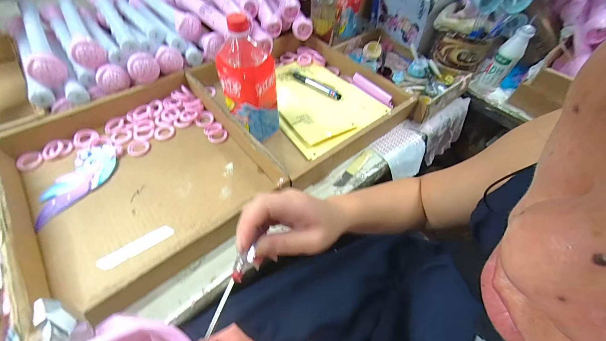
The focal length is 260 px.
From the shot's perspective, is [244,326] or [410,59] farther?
[410,59]

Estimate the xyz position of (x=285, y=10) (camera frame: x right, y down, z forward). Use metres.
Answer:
(-0.042, -0.381, 0.623)

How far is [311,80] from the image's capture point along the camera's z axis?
0.634 metres

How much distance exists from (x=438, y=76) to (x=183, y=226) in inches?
27.06

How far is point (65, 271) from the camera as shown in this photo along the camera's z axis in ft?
1.201

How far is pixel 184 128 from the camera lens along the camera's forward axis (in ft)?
1.744

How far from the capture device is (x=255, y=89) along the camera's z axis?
1.375 feet

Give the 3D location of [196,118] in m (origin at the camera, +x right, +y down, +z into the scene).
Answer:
(-0.222, -0.109, 0.547)

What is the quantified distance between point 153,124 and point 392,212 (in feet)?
1.582

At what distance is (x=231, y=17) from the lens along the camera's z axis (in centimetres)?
36.5

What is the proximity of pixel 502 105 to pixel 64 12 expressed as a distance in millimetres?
1032

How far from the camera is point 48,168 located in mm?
460

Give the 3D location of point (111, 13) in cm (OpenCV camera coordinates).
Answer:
(-41.7, -34.2, 57.0)

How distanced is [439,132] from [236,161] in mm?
468

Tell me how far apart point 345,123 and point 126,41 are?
18.04 inches

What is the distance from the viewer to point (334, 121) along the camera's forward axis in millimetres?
564

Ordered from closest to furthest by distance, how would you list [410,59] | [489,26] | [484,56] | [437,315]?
[437,315] → [489,26] → [484,56] → [410,59]

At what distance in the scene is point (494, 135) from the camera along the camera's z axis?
2.850ft

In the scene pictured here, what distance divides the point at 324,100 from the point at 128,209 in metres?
0.441

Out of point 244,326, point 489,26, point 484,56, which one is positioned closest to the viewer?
point 244,326

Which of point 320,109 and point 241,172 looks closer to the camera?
point 241,172

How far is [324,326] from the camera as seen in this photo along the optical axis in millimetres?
371

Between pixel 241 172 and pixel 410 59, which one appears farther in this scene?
pixel 410 59
